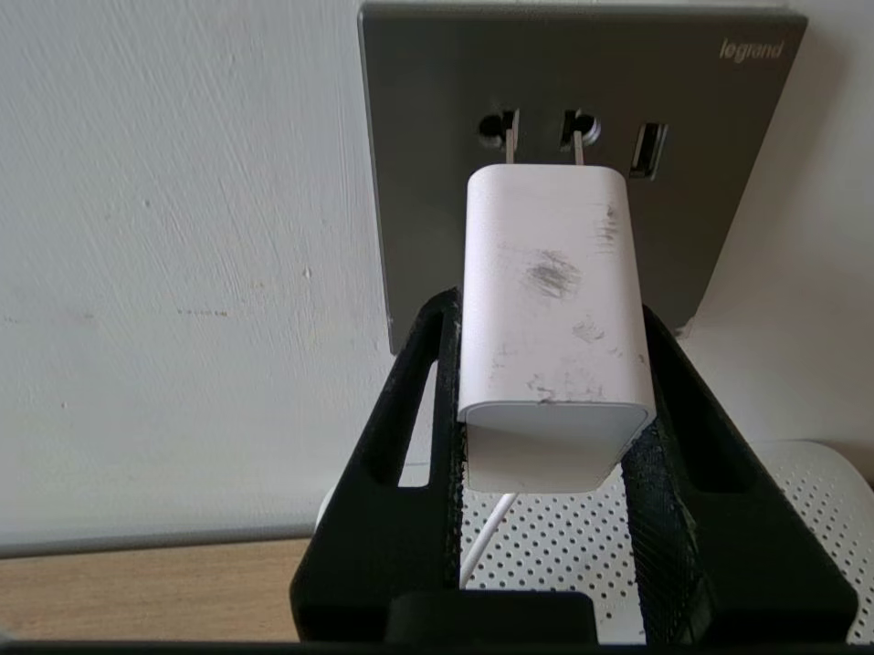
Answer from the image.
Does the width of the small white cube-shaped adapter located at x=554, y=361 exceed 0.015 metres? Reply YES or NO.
YES

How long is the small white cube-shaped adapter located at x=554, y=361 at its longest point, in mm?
58 millimetres end to end.

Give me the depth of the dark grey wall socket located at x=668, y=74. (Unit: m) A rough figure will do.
0.12 metres.

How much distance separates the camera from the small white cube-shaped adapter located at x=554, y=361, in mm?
That's 80 millimetres.

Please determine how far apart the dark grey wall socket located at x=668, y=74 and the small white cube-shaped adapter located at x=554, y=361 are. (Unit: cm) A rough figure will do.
They're about 7 centimetres apart.

